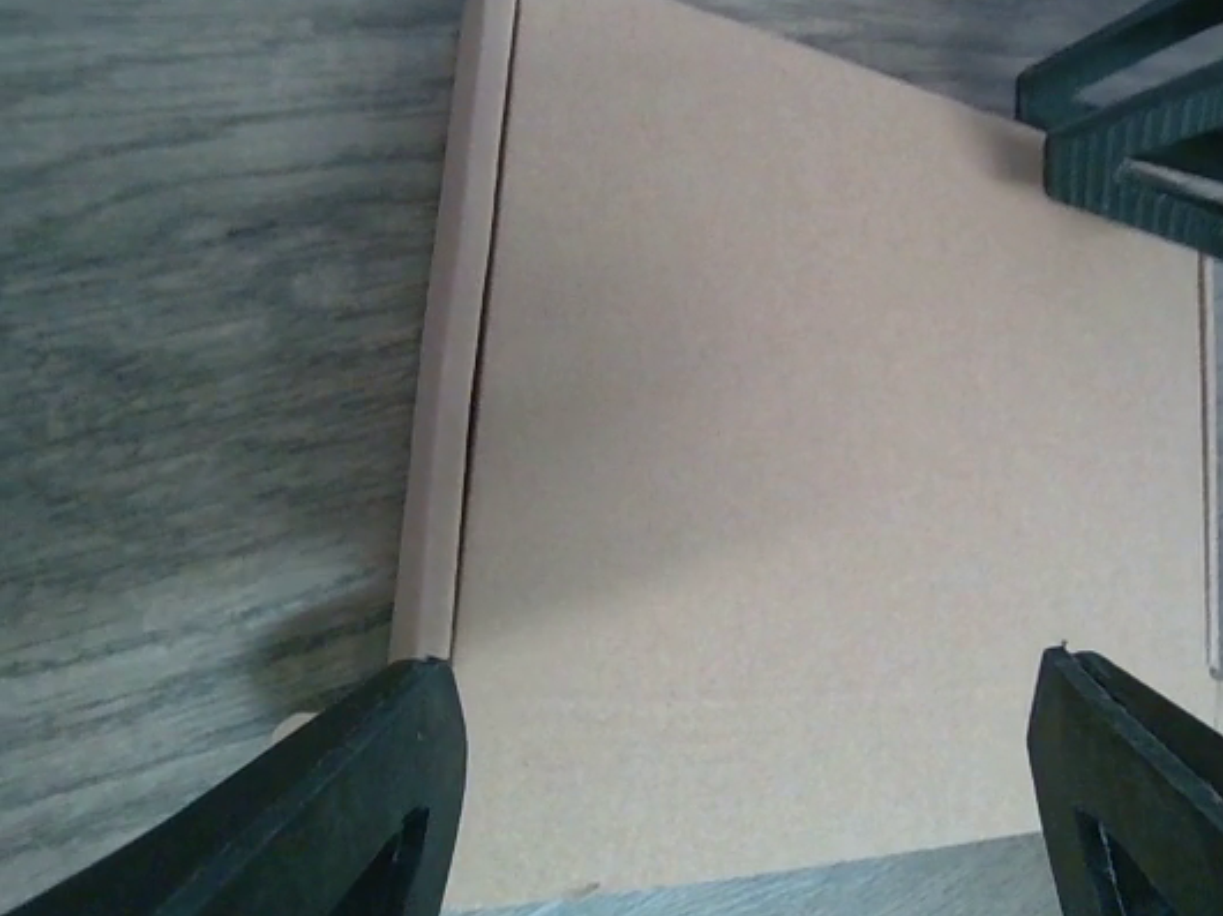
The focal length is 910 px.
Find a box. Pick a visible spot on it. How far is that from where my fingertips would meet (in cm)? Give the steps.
Where the fingertips would meet: at (748, 708), depth ≈ 9.5 cm
Box: at (813, 423), depth ≈ 17.7 cm
Forward = object depth - fingertip depth = 17.7 - 9.5 = 8.2 cm
Right of the fingertips ≈ 1.3 cm
Down from the fingertips ≈ -2.6 cm
Total distance = sqrt(forward^2 + right^2 + down^2) = sqrt(8.2^2 + 1.3^2 + (-2.6)^2) = 8.7 cm
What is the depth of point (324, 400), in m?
0.17
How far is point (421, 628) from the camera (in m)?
0.14
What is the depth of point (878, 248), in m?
0.19
